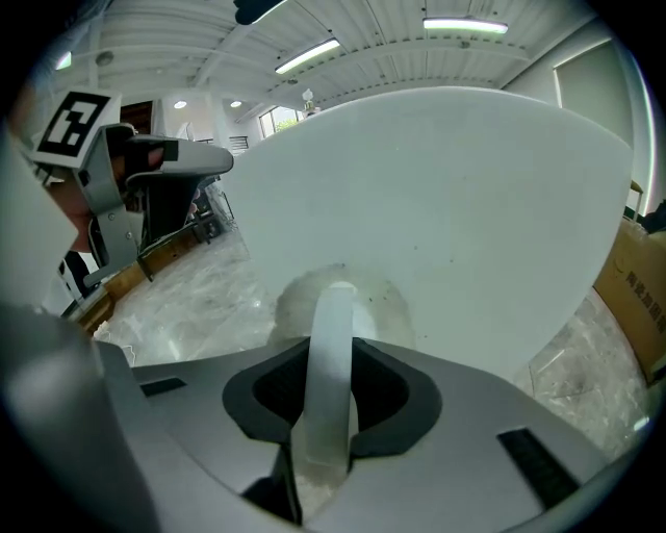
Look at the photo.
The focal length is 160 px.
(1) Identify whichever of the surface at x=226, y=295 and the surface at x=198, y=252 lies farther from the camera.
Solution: Probably the surface at x=198, y=252.
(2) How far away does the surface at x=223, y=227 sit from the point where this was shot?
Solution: It's about 235.3 cm away.
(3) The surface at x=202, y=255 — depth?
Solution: It's 154.3 cm away.
